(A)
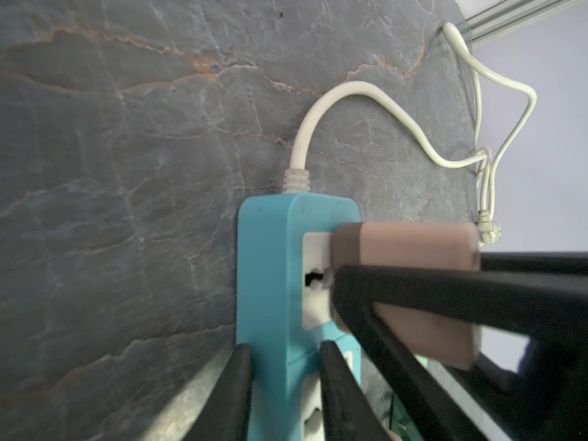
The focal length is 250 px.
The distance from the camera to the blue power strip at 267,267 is 90mm.
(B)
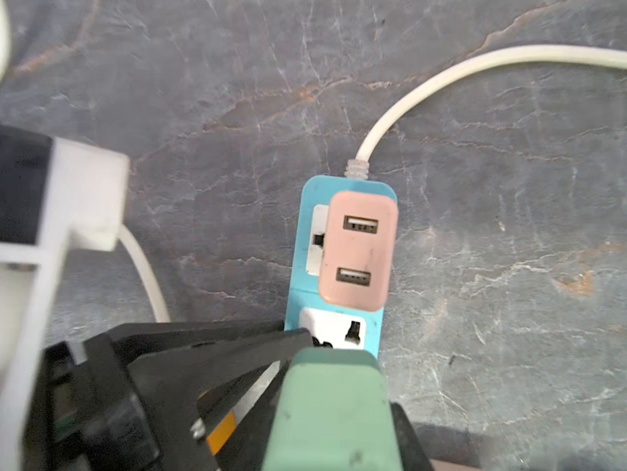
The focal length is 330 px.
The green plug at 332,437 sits 66mm from the camera.
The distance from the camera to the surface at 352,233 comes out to 122mm.
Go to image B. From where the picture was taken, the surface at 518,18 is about 181mm away.
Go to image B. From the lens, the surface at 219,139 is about 216mm away.
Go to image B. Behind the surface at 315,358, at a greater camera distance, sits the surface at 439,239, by 96mm.
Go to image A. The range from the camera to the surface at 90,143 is 73mm.
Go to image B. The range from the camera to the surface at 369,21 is 198mm.
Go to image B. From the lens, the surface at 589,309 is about 172mm away.
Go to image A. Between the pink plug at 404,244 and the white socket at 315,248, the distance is 30mm.
